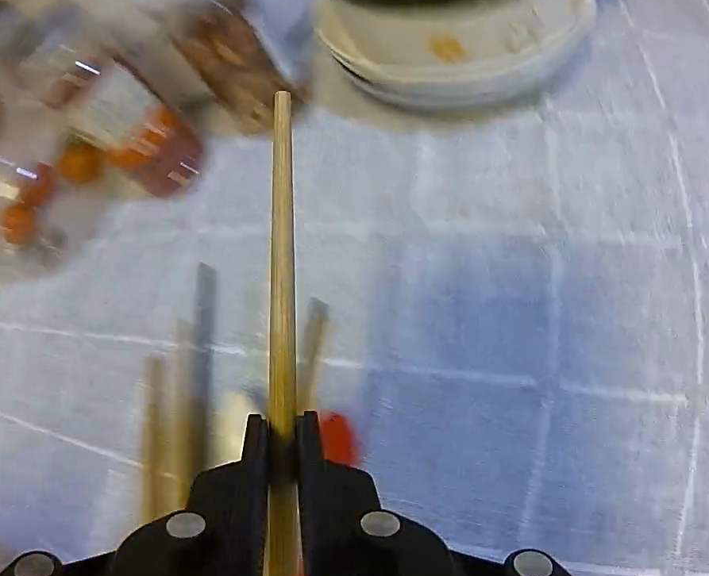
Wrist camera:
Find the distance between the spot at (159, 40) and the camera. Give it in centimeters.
roughly 26.0cm
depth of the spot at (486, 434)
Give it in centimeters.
roughly 19.0cm
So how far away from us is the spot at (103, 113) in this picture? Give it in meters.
roughly 0.240m
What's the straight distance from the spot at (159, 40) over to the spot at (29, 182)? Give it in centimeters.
roughly 14.9cm
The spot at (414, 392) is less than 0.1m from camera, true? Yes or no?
no
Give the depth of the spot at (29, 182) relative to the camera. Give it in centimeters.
roughly 30.1cm
